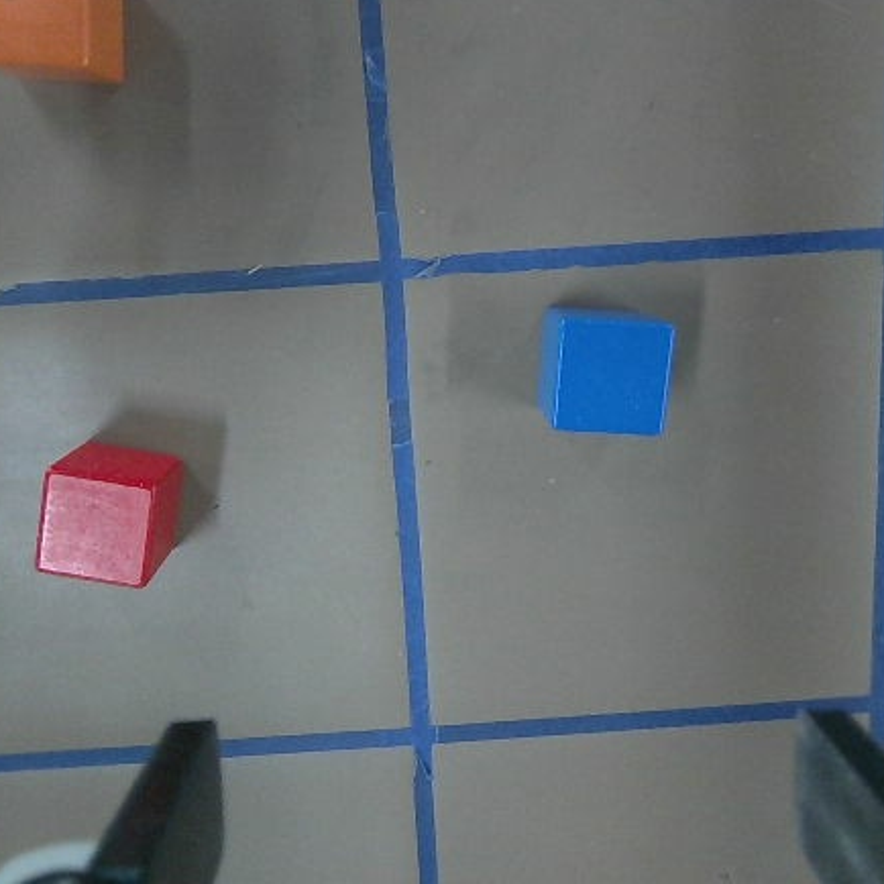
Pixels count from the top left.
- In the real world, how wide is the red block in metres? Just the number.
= 0.061
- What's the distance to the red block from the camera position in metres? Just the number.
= 0.412
